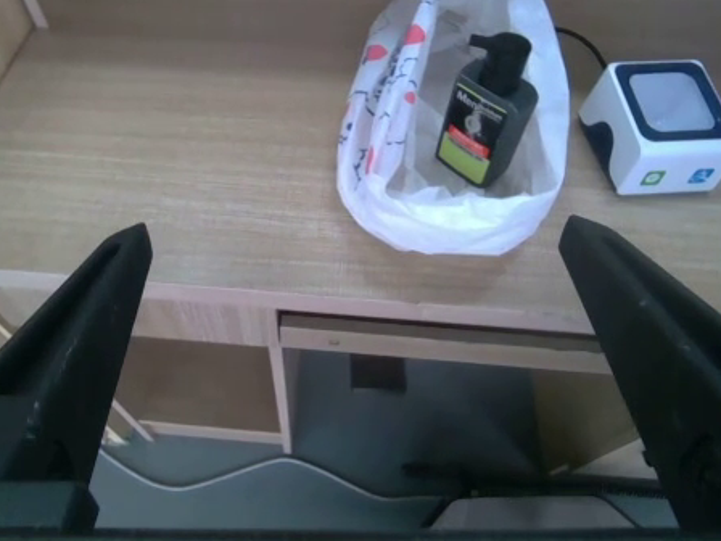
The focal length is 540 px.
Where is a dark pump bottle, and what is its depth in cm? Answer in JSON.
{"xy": [491, 105], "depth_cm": 41.1}
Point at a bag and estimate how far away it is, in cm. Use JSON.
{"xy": [412, 203], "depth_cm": 38.0}
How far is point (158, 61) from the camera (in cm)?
56.1
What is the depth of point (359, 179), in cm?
40.8
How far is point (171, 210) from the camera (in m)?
0.45
